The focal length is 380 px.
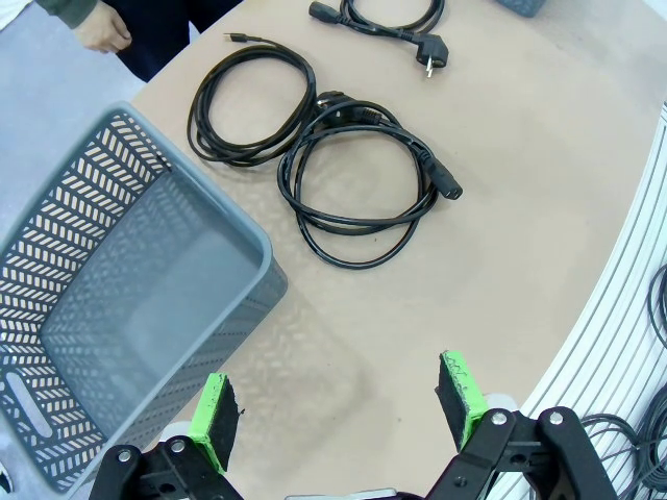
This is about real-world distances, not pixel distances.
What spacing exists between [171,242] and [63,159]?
14.7 centimetres

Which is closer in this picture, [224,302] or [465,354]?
[465,354]

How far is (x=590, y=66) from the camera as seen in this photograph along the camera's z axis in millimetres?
400

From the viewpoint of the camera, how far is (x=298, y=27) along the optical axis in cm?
43.0

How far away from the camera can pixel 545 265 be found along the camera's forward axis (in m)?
0.351

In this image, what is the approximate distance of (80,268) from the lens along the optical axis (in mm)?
377

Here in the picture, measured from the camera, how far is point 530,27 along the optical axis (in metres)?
0.416

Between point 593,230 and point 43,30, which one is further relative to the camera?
point 43,30

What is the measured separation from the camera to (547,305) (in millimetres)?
343

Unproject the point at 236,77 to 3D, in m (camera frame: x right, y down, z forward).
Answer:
(-0.119, -0.219, 0.419)

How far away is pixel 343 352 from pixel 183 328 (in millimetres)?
162

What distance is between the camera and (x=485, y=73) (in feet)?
1.316

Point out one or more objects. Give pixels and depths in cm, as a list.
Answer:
- tan tabletop [542,156]: 37.6 cm
- round plug [422,47]: 38.2 cm

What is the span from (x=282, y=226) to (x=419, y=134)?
177mm

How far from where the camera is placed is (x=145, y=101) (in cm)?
42.4

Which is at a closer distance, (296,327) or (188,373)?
(188,373)

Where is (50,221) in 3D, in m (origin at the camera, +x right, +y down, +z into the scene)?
(-0.280, -0.033, 0.299)

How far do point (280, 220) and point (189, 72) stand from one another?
0.815 feet
